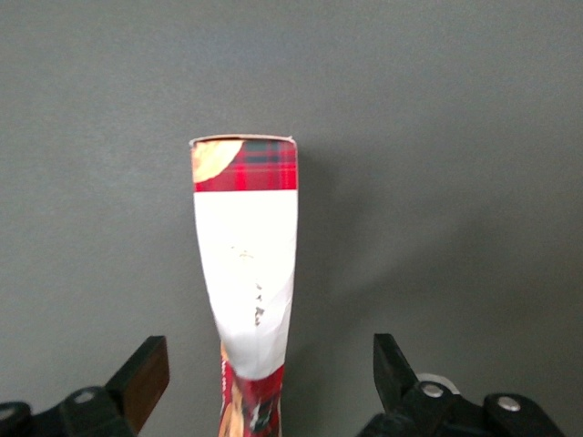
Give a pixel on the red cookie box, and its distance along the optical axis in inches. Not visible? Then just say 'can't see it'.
(248,273), 4.9 in
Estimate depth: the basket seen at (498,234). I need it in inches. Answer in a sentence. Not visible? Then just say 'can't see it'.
can't see it
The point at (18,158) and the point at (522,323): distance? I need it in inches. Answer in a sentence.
The estimated distance from the point at (522,323) to the point at (18,158) is 13.0 in.
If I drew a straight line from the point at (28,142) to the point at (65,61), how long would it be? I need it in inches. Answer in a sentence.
The real-world distance between the point at (28,142) and the point at (65,61) is approximately 2.0 in.
